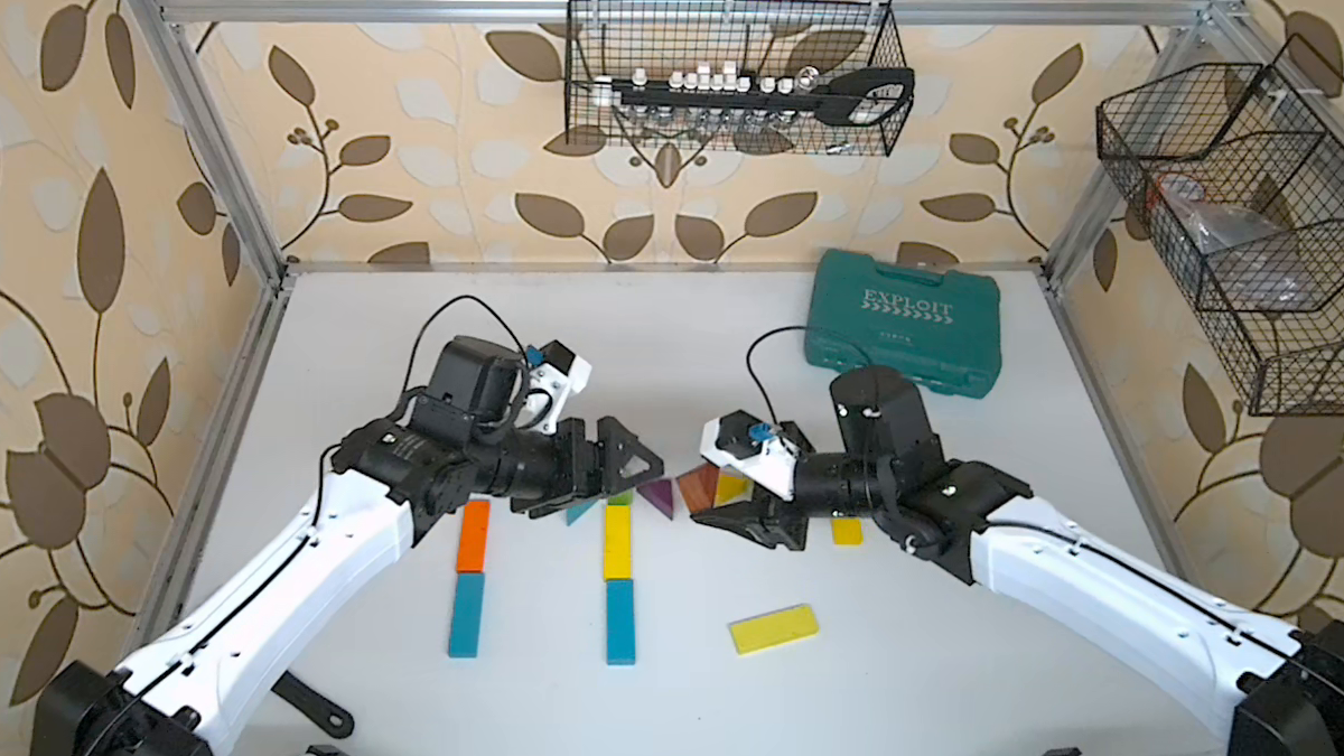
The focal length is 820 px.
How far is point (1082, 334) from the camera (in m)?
1.217
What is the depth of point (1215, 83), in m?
0.940
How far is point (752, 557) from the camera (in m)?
0.749
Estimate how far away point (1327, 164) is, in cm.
75.7
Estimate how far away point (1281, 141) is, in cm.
80.2
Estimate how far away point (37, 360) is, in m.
0.795
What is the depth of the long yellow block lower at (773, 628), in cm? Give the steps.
Opposite edges: (730, 640), (816, 617)
Physical span ~ 9.6 cm
Apparent span = sqrt((816 - 730)**2 + (640 - 617)**2) = 89 px
Distance from the camera = focal length * physical span / apparent span = 820 * 9.6 / 89 = 88.4 cm
